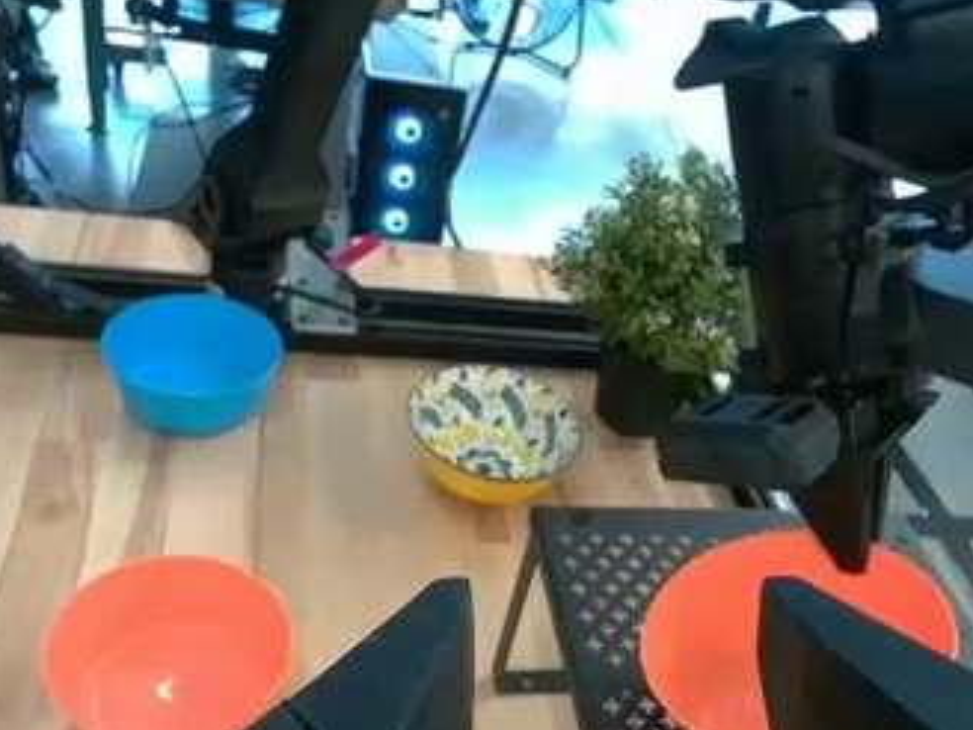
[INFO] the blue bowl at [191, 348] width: 0.11m.
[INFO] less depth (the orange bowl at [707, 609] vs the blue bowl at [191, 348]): The orange bowl.
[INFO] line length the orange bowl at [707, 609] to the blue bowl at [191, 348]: 0.47m.
